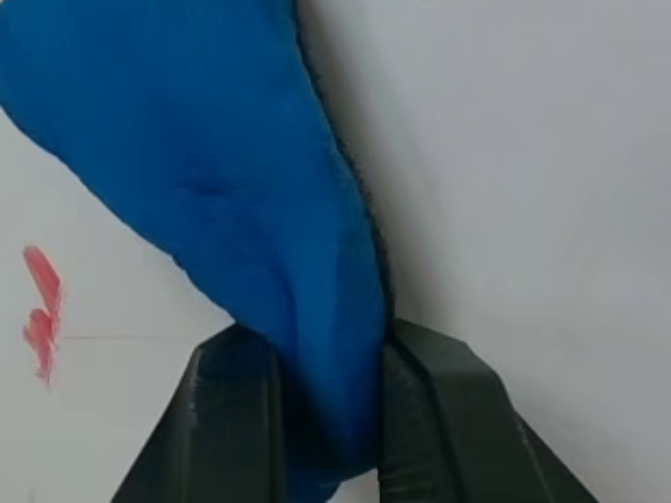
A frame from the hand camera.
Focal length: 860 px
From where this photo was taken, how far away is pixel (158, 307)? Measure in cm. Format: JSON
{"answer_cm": 12.4}
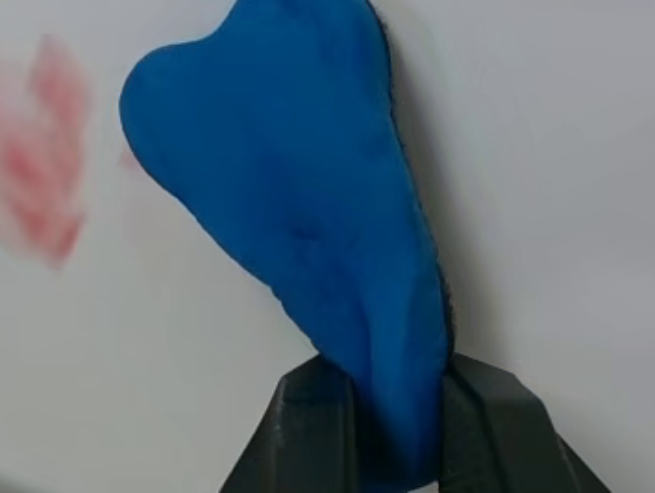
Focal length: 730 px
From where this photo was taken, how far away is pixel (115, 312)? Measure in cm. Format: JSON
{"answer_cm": 13.1}
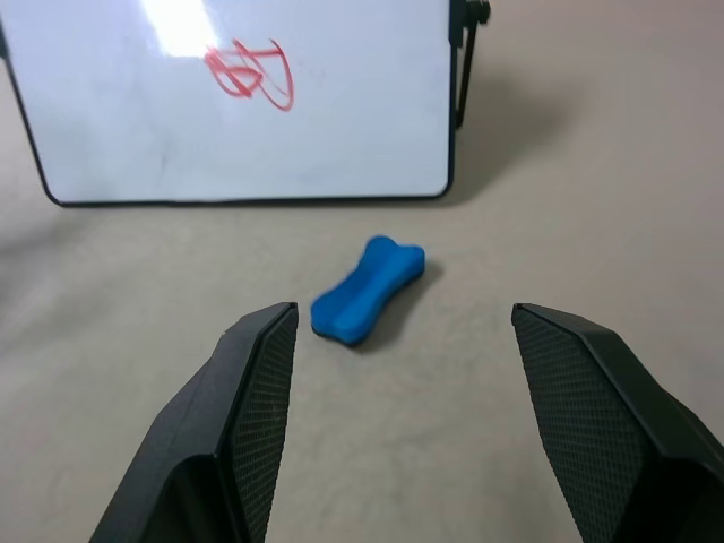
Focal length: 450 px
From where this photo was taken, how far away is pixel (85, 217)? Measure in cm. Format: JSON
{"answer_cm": 32.2}
